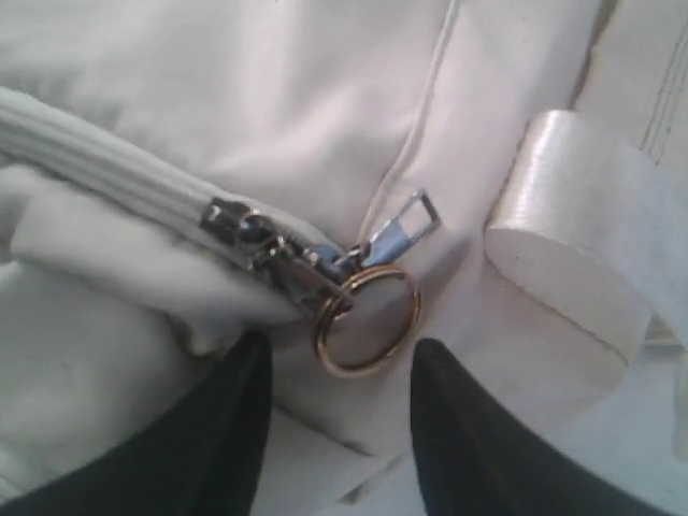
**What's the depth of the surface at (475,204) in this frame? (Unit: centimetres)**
I'd estimate 13.6 cm.

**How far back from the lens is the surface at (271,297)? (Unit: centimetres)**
Roughly 11.3 cm.

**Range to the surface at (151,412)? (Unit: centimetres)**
I'd estimate 10.4 cm.

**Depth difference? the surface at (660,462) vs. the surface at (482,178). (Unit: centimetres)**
10.9 cm, approximately.

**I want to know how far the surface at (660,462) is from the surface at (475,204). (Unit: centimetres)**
19.4 cm or so.

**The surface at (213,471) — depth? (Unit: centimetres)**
7.1 cm.

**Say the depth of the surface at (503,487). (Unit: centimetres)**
That's 6.5 cm.

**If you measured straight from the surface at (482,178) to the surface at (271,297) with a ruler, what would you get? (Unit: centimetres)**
~6.4 cm

